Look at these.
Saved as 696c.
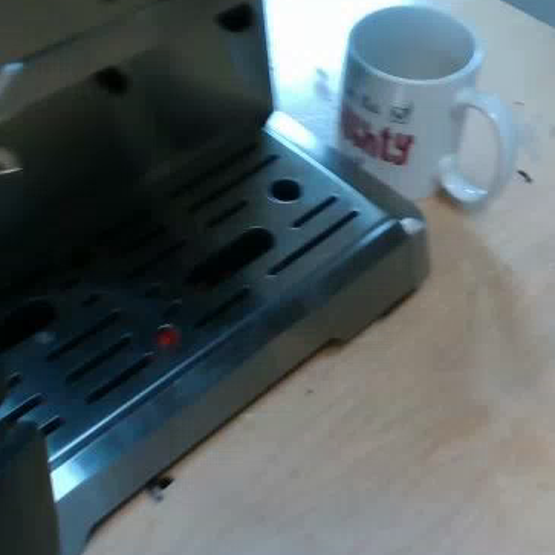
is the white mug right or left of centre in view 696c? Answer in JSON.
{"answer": "right"}
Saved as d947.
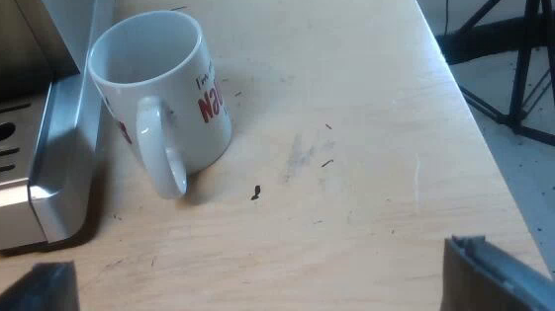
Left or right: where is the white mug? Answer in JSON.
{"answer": "left"}
